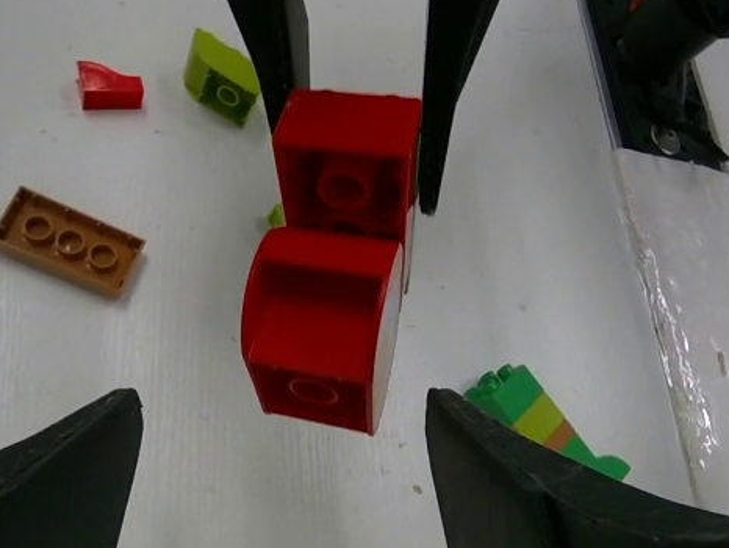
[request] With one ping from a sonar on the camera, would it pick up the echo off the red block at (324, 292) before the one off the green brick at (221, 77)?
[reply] yes
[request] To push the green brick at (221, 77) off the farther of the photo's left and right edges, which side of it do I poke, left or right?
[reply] left
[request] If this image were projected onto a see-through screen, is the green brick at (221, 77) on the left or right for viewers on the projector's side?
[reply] left
